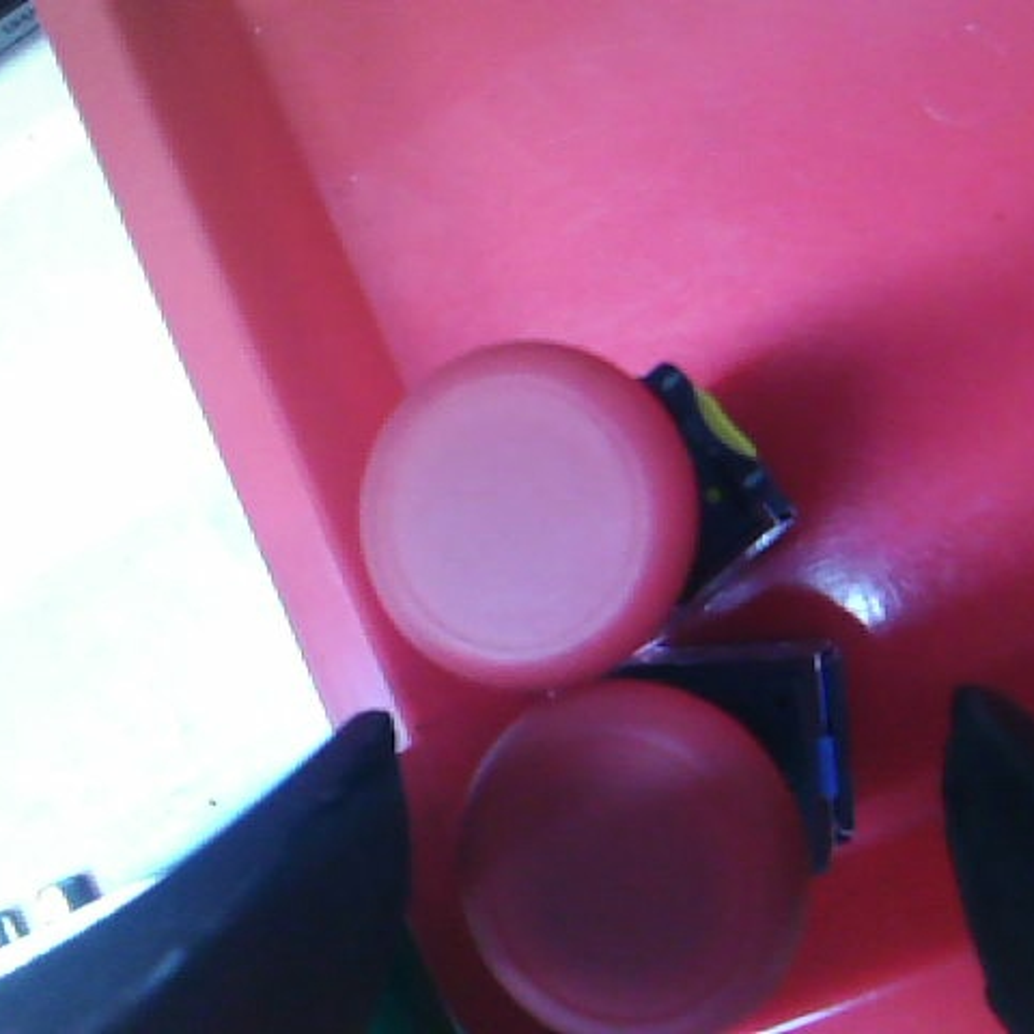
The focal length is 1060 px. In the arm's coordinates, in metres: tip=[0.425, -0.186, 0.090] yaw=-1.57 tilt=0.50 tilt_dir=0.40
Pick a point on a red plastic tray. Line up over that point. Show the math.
Red plastic tray: at (1007, 268)
Going straight down, the gripper lands at: (691, 783)
Gap right in the picture ≈ 0.042 m
Gap up in the picture ≈ 0.073 m
Picture right, in the arm's axes = (cos(yaw), sin(yaw)) = (cos(-1.57), sin(-1.57)) = (0.001, -1.000)
Picture up, in the arm's axes = (-sin(yaw), cos(yaw)) = (1.000, 0.001)
Move = gap right × picture right + gap up × picture up = 0.042 × (0.001, -1.000) + 0.073 × (1.000, 0.001) = (0.073, -0.042) m
Target = tip + move = (0.425, -0.186) + (0.073, -0.042) = (0.498, -0.228) m
Distance to move = √(0.073² + (-0.042)²) = 0.084 m
Lined up already (within 0.02 m)? 0.084 ≥ 0.02, so no
